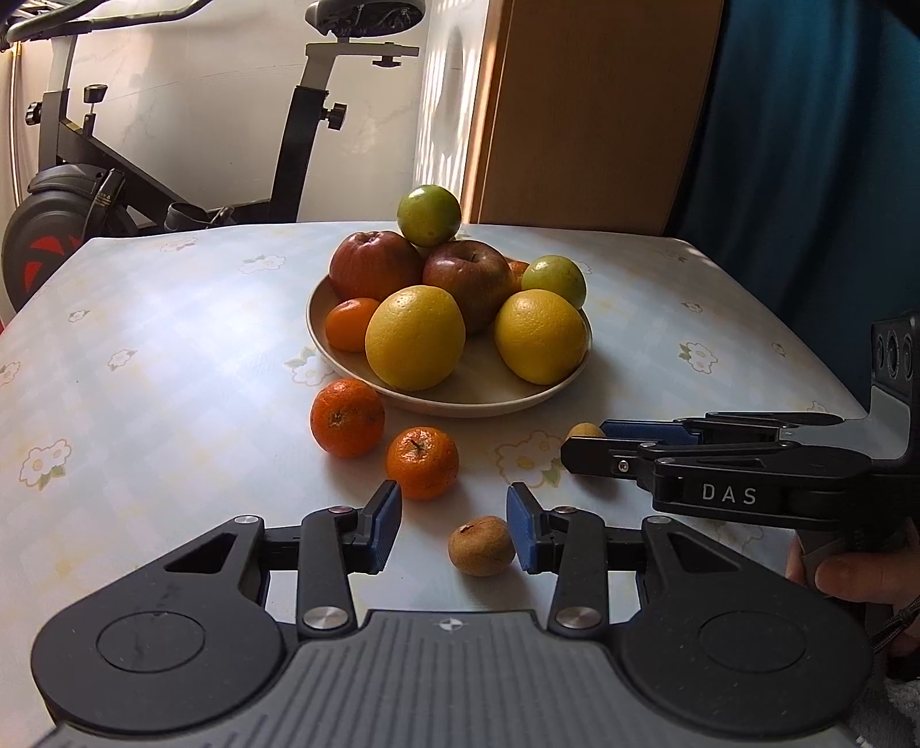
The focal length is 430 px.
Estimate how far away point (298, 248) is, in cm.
39.0
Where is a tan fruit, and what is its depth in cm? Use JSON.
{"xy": [480, 549], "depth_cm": 15.7}
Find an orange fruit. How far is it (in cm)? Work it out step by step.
Position in the image: (346, 413)
Opposite edges: (347, 379), (347, 457)
Apparent size = 457 - 379 = 78 px
True size ~ 3.8 cm
Distance = focal length * true size / apparent size = 430 * 3.8 / 78 = 20.9 cm
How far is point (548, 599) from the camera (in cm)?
17.5
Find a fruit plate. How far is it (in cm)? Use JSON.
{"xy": [480, 388], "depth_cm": 26.6}
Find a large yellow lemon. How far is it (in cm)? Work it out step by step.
Position in the image: (417, 334)
Opposite edges: (365, 338), (464, 338)
Apparent size = 464 - 365 = 99 px
True size ~ 5.5 cm
Distance = focal length * true size / apparent size = 430 * 5.5 / 99 = 23.9 cm
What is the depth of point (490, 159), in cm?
47.1
